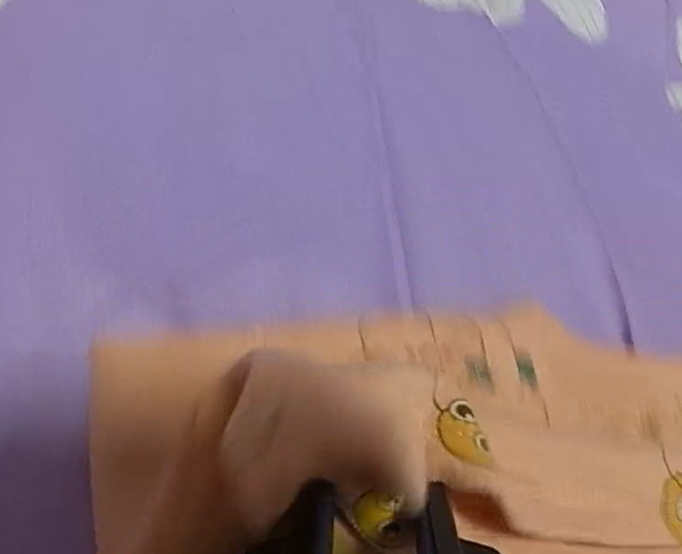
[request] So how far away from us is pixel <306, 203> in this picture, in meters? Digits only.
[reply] 0.192
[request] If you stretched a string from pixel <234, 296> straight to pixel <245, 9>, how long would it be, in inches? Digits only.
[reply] 6.5
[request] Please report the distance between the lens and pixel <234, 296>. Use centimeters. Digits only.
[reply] 16.2
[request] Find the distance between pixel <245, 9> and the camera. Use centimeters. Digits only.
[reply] 25.0
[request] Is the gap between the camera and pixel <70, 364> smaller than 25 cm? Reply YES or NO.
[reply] YES.
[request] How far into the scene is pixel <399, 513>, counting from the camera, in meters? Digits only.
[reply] 0.101
